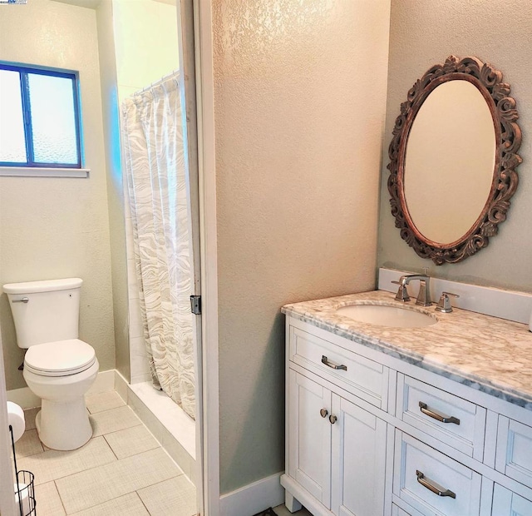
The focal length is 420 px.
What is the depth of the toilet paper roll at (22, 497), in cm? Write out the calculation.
Edges: (21, 483), (24, 515)
Physical size ~ 13.0 cm
Apparent size = sqrt((24 - 21)**2 + (515 - 483)**2) = 32 px
Depth = focal length * physical size / apparent size = 420 * 13.0 / 32 = 170.6 cm
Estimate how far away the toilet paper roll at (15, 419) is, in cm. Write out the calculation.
Edges: (9, 401), (15, 442)
Physical size ~ 15.0 cm
Apparent size = sqrt((15 - 9)**2 + (442 - 401)**2) = 41 px
Depth = focal length * physical size / apparent size = 420 * 15.0 / 41 = 153.7 cm
